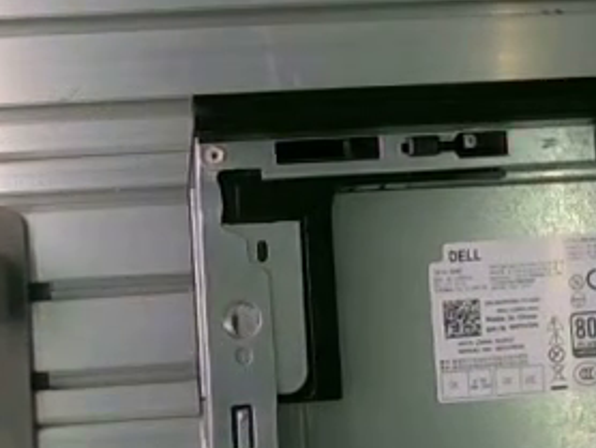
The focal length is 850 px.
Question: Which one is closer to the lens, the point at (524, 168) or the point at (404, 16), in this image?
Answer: Closer: the point at (524, 168)

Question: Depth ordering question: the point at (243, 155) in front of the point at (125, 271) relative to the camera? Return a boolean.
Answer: true

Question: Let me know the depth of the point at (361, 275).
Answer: Approximately 9.0 in.

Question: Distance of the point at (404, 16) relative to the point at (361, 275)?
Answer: I'd say 8.1 in.

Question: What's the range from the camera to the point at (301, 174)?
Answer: About 8.6 in.

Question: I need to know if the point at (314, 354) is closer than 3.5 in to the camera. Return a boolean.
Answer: false

